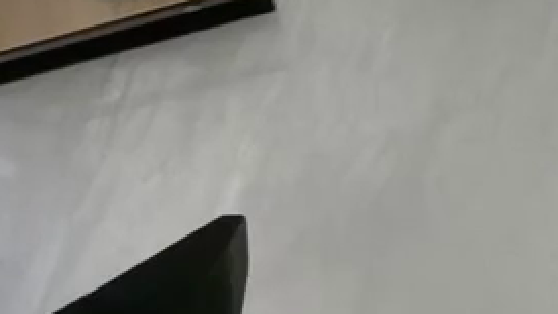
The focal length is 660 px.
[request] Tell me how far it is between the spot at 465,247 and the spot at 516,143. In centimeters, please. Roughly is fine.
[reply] 6
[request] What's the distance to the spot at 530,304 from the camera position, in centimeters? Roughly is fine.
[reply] 34
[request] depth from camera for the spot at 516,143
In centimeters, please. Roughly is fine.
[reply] 34
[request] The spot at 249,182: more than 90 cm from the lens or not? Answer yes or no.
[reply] no
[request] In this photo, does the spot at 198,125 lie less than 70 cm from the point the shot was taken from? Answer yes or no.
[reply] yes
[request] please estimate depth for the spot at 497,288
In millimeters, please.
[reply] 343
